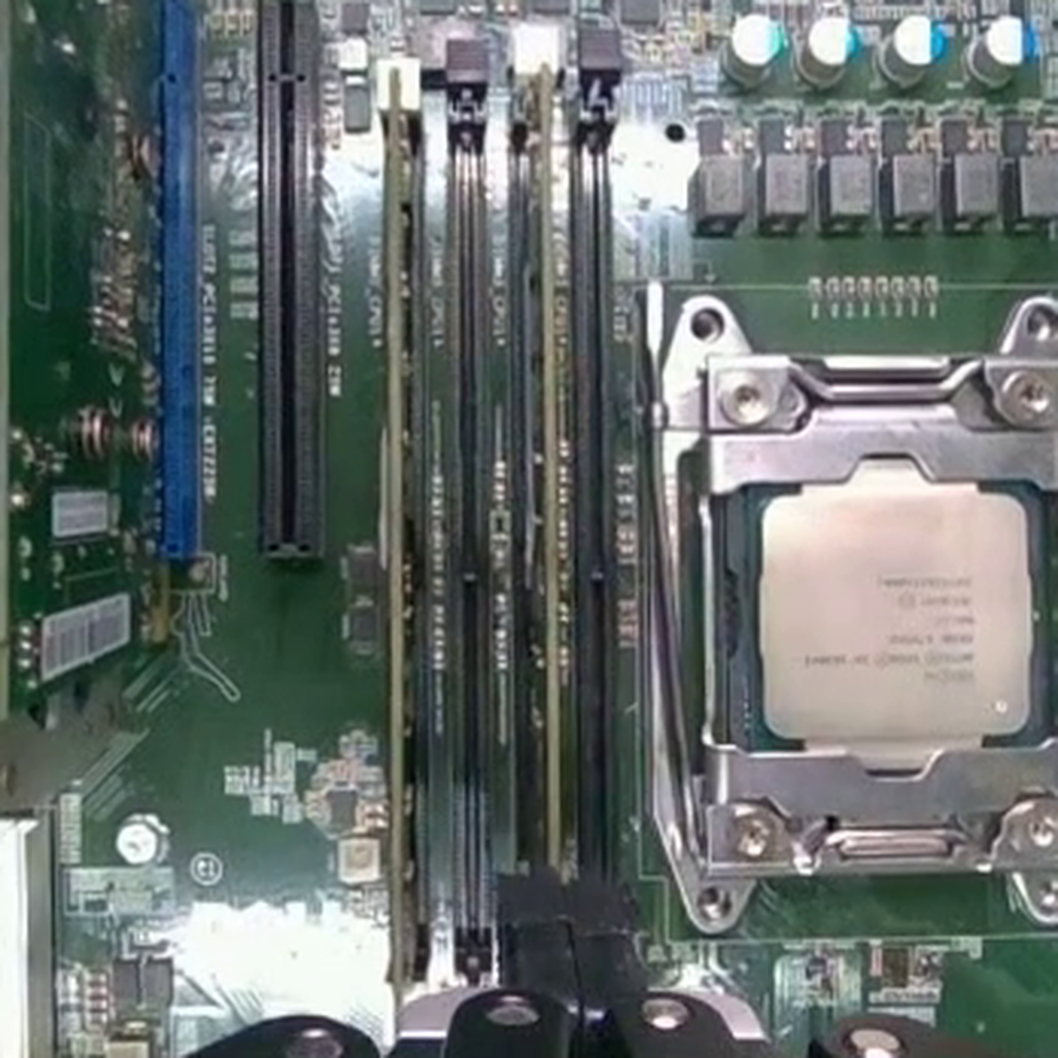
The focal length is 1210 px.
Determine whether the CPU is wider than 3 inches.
no

